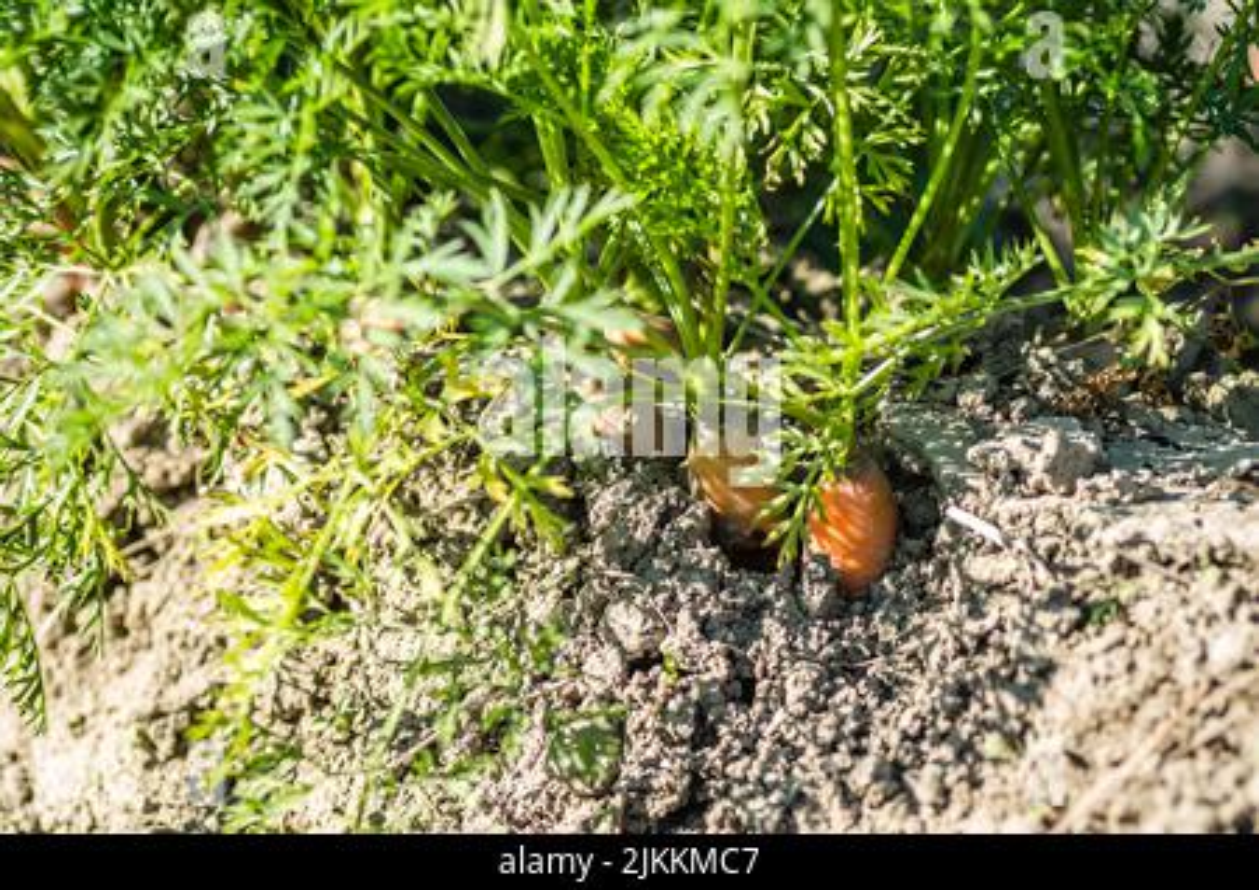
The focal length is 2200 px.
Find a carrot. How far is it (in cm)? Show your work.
Position in the image: (857, 524)
Endpoints: (851, 591), (860, 460)
Size in the image = sqrt((860 - 851)^2 + (591 - 460)^2) = 131 px
Actual size ≈ 4.8 cm
Distance from the camera = focal length * actual size / size in the image = 2200 * 4.8 / 131 = 80.6 cm
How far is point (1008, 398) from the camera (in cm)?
86.1
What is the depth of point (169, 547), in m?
0.903
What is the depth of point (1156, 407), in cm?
86.5
